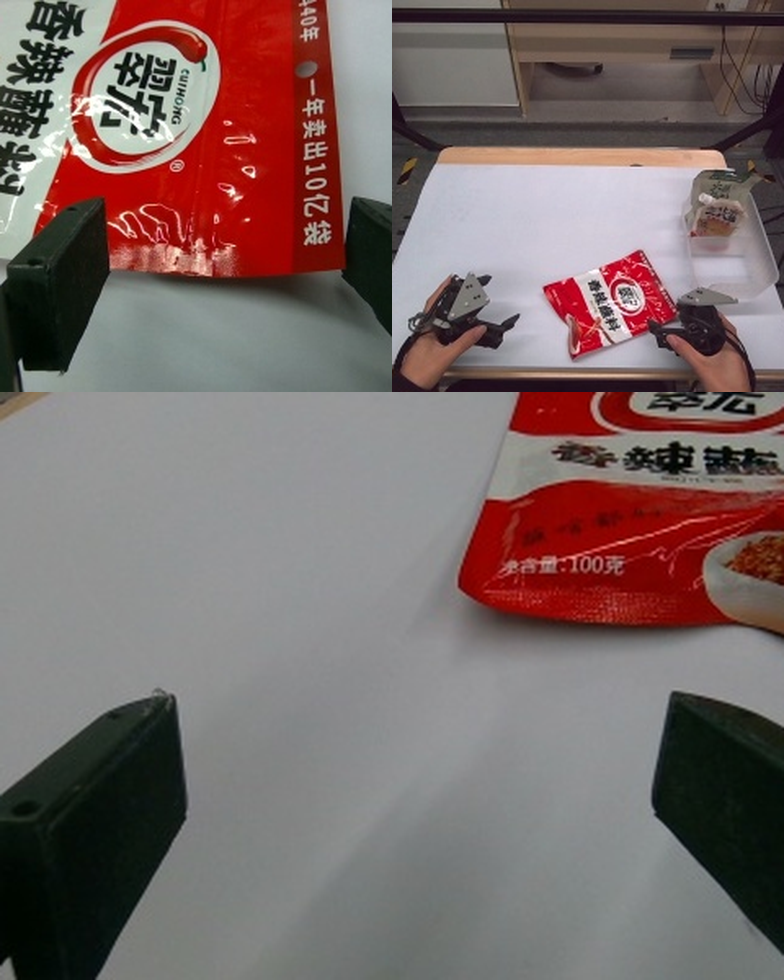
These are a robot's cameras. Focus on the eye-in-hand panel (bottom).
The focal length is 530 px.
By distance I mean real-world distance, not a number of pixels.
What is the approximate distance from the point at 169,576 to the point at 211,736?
0.088 m

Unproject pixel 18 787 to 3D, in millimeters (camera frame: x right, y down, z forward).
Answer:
(-46, 13, 63)

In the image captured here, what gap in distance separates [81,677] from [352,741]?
0.112 metres

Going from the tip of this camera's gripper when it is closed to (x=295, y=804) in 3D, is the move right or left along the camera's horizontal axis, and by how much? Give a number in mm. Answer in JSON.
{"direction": "left", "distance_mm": 32}

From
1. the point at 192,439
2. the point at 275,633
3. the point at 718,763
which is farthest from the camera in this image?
the point at 192,439

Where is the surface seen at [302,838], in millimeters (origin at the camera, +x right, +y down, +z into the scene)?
(-26, 44, 151)

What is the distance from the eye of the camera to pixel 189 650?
198mm

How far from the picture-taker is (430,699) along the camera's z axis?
173 mm

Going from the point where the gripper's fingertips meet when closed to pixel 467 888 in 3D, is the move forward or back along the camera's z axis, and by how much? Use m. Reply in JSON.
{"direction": "forward", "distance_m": 0.025}

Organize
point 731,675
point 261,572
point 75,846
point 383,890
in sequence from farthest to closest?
point 261,572, point 731,675, point 383,890, point 75,846

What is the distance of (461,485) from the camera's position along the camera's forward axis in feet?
0.763

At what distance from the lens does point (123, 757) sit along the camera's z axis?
73mm

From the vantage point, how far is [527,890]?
0.136 m

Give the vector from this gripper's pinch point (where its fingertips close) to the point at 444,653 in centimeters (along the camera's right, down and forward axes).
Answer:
(1.5, -1.9, 6.9)

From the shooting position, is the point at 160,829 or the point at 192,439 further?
the point at 192,439

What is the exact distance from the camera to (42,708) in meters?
0.190

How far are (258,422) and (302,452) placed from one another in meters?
0.046

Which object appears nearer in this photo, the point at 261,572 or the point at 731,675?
the point at 731,675

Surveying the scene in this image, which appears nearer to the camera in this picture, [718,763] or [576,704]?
[718,763]

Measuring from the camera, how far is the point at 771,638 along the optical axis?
0.560ft

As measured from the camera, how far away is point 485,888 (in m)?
0.138

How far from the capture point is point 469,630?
187 mm

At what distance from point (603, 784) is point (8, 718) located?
20.6 centimetres

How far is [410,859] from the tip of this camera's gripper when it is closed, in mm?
50

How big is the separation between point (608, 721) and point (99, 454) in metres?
0.303

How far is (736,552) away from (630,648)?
0.130 feet

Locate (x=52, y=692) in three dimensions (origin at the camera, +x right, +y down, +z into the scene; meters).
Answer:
(-0.129, 0.002, 0.194)
